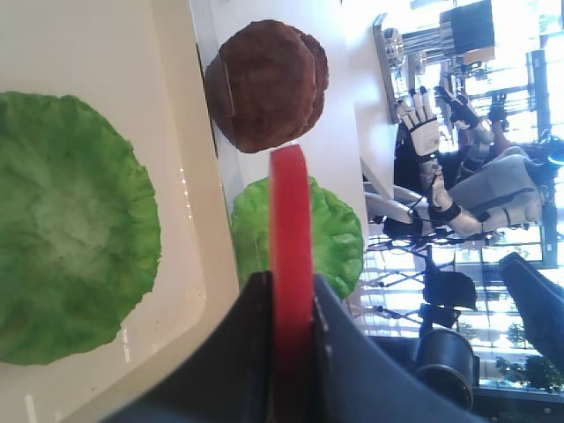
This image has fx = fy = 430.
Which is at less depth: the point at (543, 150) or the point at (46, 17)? The point at (46, 17) is closest.
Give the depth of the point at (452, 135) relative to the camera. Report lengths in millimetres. Its depth is about 1569 millimeters.
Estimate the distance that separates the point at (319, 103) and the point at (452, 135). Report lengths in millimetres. Around 1393 millimeters.
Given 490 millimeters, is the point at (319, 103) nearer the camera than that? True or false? true
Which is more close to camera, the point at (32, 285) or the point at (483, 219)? the point at (32, 285)
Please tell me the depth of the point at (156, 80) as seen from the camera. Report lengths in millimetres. The point at (156, 80) sits about 283 millimeters away.
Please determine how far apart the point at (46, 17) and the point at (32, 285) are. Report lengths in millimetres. ~133 millimeters
